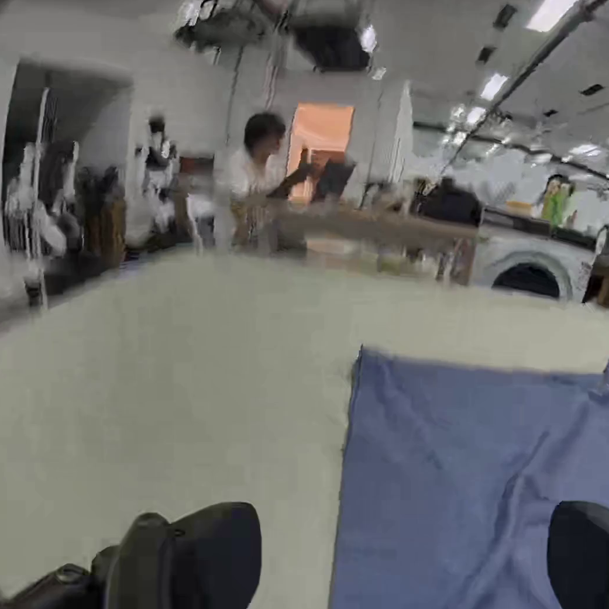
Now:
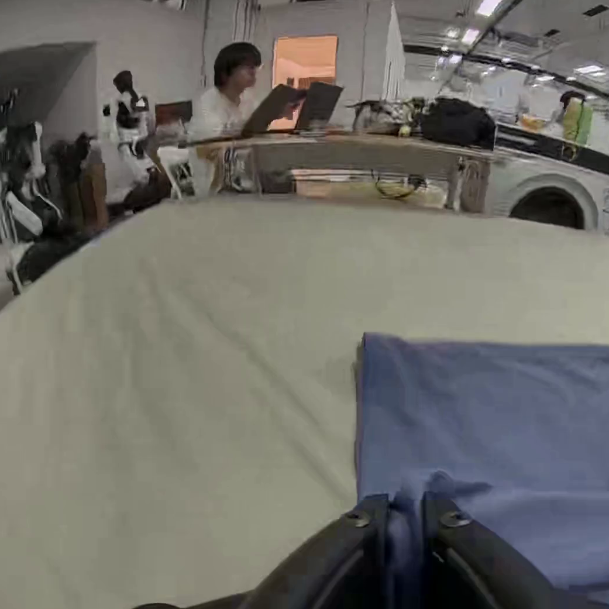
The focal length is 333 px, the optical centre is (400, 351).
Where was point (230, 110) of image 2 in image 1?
[256, 174]
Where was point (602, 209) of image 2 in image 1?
[575, 281]
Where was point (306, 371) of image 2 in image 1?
[324, 367]
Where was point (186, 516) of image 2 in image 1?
[238, 433]
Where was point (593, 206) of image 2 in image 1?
[567, 279]
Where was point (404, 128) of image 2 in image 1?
[405, 206]
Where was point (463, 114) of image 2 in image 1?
[459, 196]
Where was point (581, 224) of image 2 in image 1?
[557, 295]
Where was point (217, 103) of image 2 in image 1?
[246, 165]
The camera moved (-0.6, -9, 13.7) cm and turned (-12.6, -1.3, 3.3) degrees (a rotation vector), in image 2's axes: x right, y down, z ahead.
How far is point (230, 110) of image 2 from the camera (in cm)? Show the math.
Match in image 1: (256, 174)
Lens distortion: too large to triangulate
Depth by eye ≈ 115.8 cm
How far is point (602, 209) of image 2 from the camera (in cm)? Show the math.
Match in image 1: (575, 281)
Lens distortion: too large to triangulate
Depth by eye ≈ 113.8 cm
